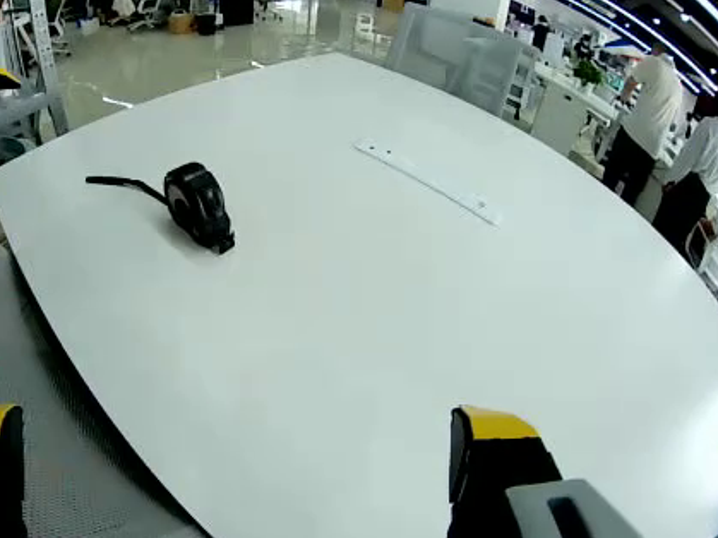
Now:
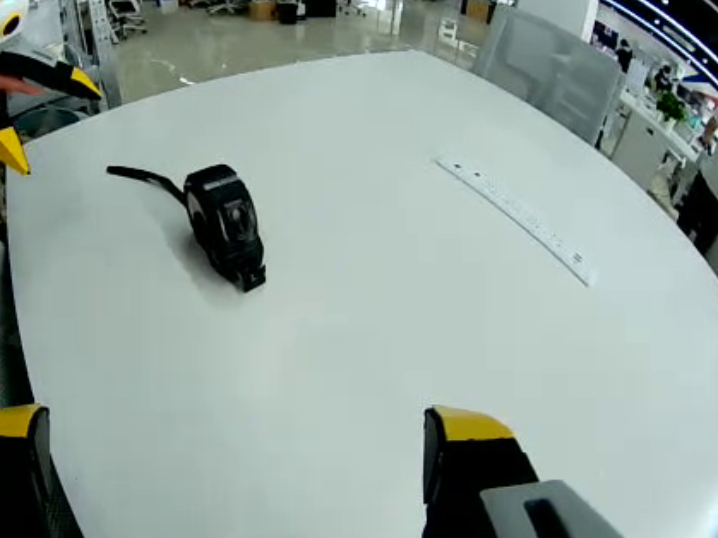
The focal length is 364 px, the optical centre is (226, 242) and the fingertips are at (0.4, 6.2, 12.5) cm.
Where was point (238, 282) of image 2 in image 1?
[215, 248]
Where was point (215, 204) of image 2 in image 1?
[194, 191]
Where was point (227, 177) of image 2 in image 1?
[198, 170]
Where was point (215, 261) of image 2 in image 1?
[195, 235]
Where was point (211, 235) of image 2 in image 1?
[192, 215]
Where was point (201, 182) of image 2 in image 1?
[181, 176]
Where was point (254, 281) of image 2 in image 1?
[227, 245]
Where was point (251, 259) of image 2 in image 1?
[222, 229]
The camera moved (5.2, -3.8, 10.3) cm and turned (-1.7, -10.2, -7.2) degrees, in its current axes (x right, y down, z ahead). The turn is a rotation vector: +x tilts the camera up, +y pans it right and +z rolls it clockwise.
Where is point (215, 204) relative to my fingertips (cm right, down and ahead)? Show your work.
In image 1: (194, 191)
Lens distortion: small
Without the rotation = (194, 191) rotated by (1.7, 10.2, 7.2) degrees = (266, 180)
Shift in x = 266 - 215 = 51 px
Pixels from centre = 266 - 226 = 40 px
Depth = (focal length * move right - pixels from centre * move ahead) / shift = (364 * 5.2 - 40 * 10.3) / 51 = (1892.8 - 412) / 51 = 1480.8 / 51 = 29.0 cm
Right of the camera = (x - centre x) * depth / focal length = (215 - 226) * 29.0 / 364 = -0.9 cm
Down from the camera = (y - centre y) * depth / focal length = (204 - 242) * 29.0 / 364 = -3.0 cm
Offset = (right, down, depth) - fingertips = (-0.9, -3.0, 29.0) - (0.4, 6.2, 12.5) = (-1.3, -9.2, 16.5) cm
Is that point where the fingertips would close? no
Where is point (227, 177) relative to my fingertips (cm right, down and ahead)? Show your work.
In image 1: (198, 170)
Lens distortion: small
Without the rotation = (198, 170) rotated by (1.7, 10.2, 7.2) degrees = (273, 159)
Shift in x = 273 - 227 = 46 px
Pixels from centre = 273 - 226 = 47 px
Depth = (focal length * move right - pixels from centre * move ahead) / shift = (364 * 5.2 - 47 * 10.3) / 46 = (1892.8 - 484.1) / 46 = 1408.7 / 46 = 30.6 cm
Right of the camera = (x - centre x) * depth / focal length = (227 - 226) * 30.6 / 364 = 0.1 cm
Down from the camera = (y - centre y) * depth / focal length = (177 - 242) * 30.6 / 364 = -5.5 cm
Offset = (right, down, depth) - fingertips = (0.1, -5.5, 30.6) - (0.4, 6.2, 12.5) = (-0.3, -11.7, 18.1) cm
Is that point where the fingertips would close? no
